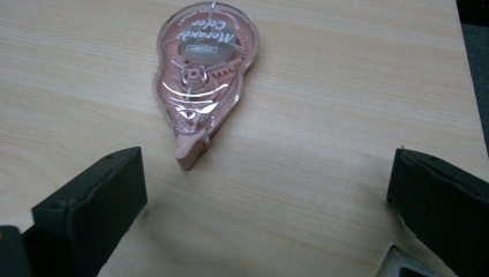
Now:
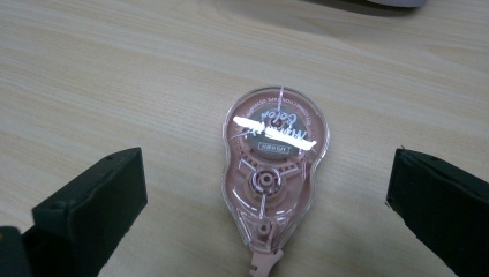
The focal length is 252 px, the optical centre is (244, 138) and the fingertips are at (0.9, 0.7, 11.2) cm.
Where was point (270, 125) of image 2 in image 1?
[199, 31]
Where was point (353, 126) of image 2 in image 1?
[287, 39]
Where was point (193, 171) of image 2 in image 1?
[131, 86]
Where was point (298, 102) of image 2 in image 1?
[228, 12]
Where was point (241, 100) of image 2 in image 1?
[174, 14]
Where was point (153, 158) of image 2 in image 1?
[92, 77]
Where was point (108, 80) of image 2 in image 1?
[46, 14]
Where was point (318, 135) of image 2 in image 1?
[247, 39]
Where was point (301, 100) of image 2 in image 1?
[232, 11]
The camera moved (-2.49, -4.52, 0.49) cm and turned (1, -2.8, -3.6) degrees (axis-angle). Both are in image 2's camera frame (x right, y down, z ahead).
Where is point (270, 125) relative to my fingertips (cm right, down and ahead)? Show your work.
Match in image 1: (199, 31)
Lens distortion: small
With the camera's turn undone = (199, 31) rotated by (-1, 2.8, 3.6) degrees = (218, 35)
Shift in y = 35 - 125 = -90 px
Pixels from centre = 35 - 138 = -103 px
Depth = (focal length * move down - pixels from centre * move ahead) / shift = (252 * (-4.52) - (-103) * 0.49) / (-90) = (-1139.04 - (-50.47)) / (-90) = -1088.57 / (-90) = 12.1 cm
Right of the camera = (x - centre x) * depth / focal length = (270 - 244) * 12.1 / 252 = 1.2 cm
Down from the camera = (y - centre y) * depth / focal length = (125 - 138) * 12.1 / 252 = -0.6 cm
From the fingertips = (right, down, depth) - fingertips = (1.2, -0.6, 12.1) - (0.9, 0.7, 11.2) = (0.3, -1.3, 0.9) cm
Between the fingers? maybe
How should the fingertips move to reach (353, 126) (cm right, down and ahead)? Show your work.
Match in image 1: (287, 39)
Lens distortion: small
With the camera's turn undone = (287, 39) rotated by (-1, 2.8, 3.6) degrees = (305, 46)
Shift in y = 46 - 126 = -80 px
Pixels from centre = 46 - 138 = -92 px
Depth = (focal length * move down - pixels from centre * move ahead) / shift = (252 * (-4.52) - (-92) * 0.49) / (-80) = (-1139.04 - (-45.08)) / (-80) = -1093.96 / (-80) = 13.7 cm
Right of the camera = (x - centre x) * depth / focal length = (353 - 244) * 13.7 / 252 = 5.9 cm
Down from the camera = (y - centre y) * depth / focal length = (126 - 138) * 13.7 / 252 = -0.7 cm
From the fingertips = (right, down, depth) - fingertips = (5.9, -0.7, 13.7) - (0.9, 0.7, 11.2) = (5.0, -1.4, 2.5) cm
Between the fingers? no
